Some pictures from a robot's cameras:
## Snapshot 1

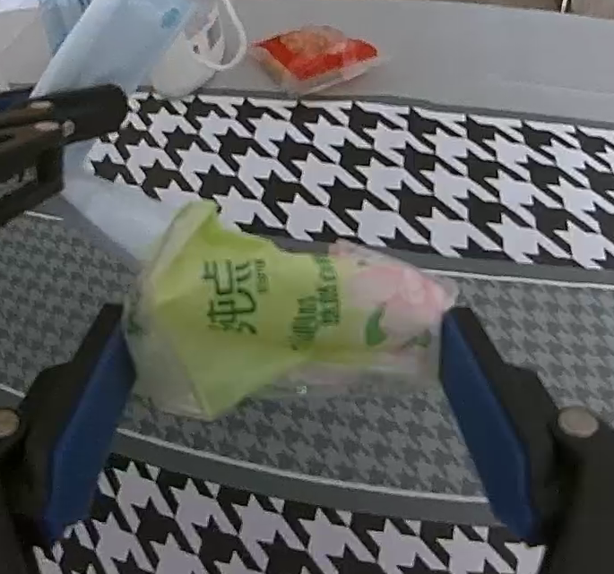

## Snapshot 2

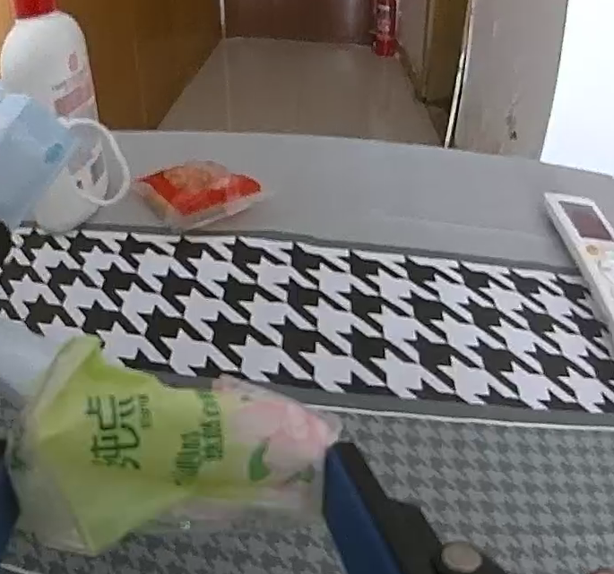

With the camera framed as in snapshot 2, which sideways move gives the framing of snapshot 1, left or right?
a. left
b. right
a. left
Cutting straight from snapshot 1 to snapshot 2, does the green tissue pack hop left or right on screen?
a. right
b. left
b. left
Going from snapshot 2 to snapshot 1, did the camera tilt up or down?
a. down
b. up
a. down
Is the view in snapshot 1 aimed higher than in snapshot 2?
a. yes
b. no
b. no
